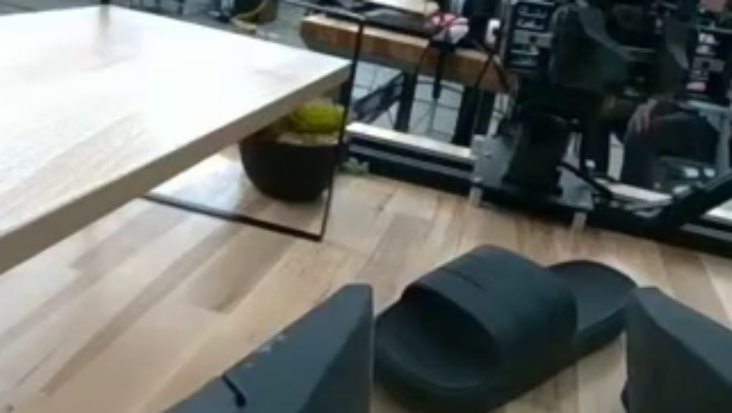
In this image, the depth of the spot at (x=1, y=254) is roughly twenty-two centimetres.
The spot at (x=231, y=389) lies at roughly seven centimetres from the camera.
The spot at (x=523, y=265) and the spot at (x=322, y=179) differ in depth, and the closer of them is the spot at (x=523, y=265).
The vector from the spot at (x=445, y=60) to the spot at (x=231, y=389) has a length of one hundred seventy-four centimetres.
